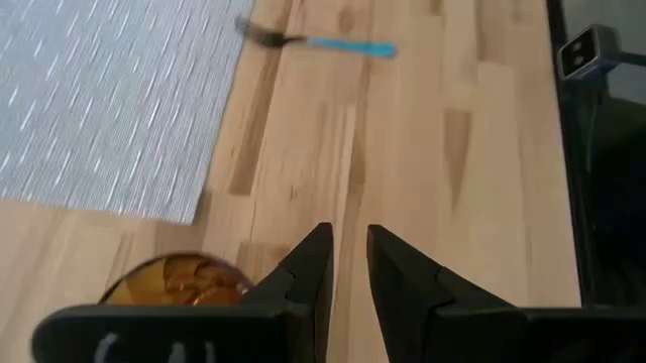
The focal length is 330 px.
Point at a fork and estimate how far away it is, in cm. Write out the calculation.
Location: (270, 38)
Edge pixels: (237, 28), (393, 56)
Size in the image = √((393 - 237)² + (56 - 28)²) = 158 px
Physical size ≈ 17.6 cm
Distance from the camera = focal length · physical size / size in the image = 330 · 17.6 / 158 = 36.8 cm
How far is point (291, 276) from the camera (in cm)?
6.8
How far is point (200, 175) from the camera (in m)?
0.302
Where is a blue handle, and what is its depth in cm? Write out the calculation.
Location: (378, 49)
Edge pixels: (310, 44), (395, 50)
Size in the image = √((395 - 310)² + (50 - 44)²) = 85 px
Physical size ≈ 9.9 cm
Distance from the camera = focal length · physical size / size in the image = 330 · 9.9 / 85 = 38.4 cm
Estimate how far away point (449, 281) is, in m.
0.067
